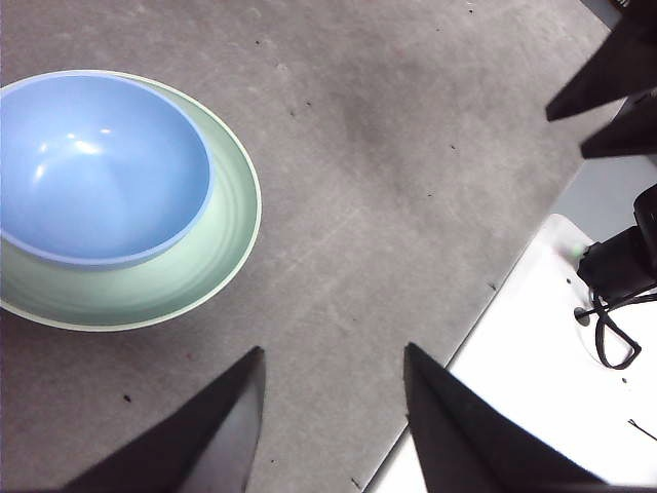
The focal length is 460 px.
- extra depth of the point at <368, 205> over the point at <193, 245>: 12 cm
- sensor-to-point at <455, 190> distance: 48 cm
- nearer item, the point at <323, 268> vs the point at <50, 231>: the point at <50, 231>
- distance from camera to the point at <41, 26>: 37 cm
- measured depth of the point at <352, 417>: 34 cm
